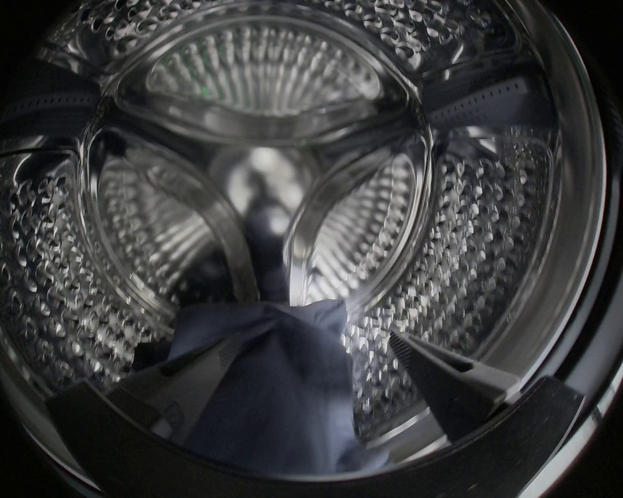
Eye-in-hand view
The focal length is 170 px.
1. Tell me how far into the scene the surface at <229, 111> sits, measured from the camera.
Approx. 11.9 centimeters
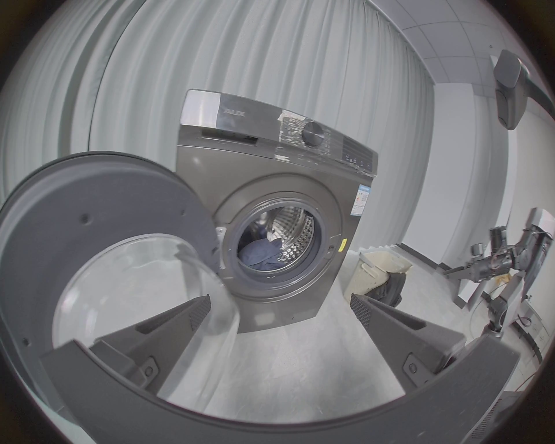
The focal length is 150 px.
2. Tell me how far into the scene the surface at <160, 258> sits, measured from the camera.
Approx. 15.6 centimeters
